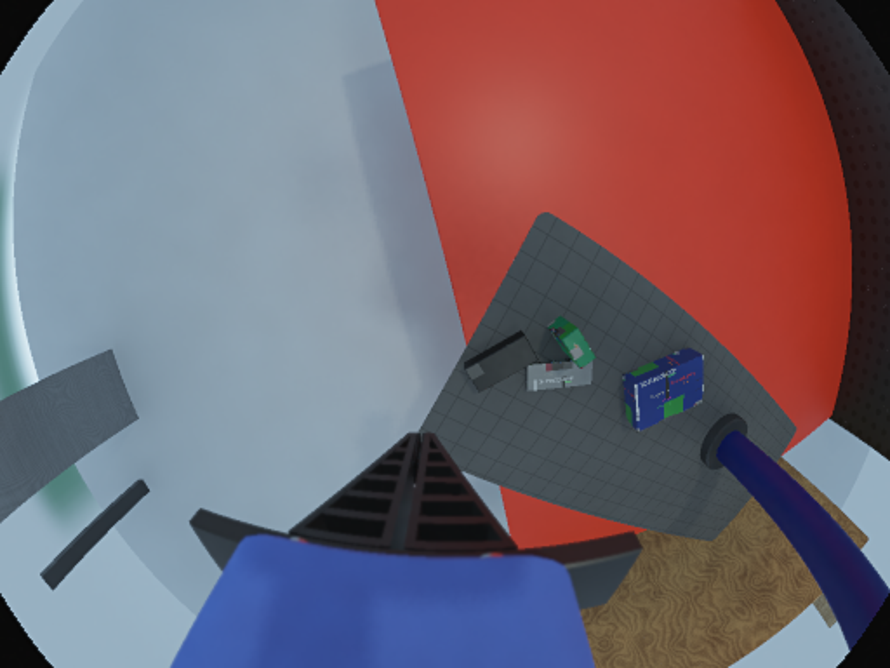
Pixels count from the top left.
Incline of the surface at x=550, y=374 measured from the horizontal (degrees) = 0
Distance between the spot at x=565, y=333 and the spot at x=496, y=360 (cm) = 7
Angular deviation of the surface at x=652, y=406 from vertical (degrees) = 90
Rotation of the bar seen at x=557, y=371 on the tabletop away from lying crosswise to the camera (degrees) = 5
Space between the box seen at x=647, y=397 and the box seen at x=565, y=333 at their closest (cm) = 7
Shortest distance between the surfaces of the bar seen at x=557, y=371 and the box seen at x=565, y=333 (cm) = 1
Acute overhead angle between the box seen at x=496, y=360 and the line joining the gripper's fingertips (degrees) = 31
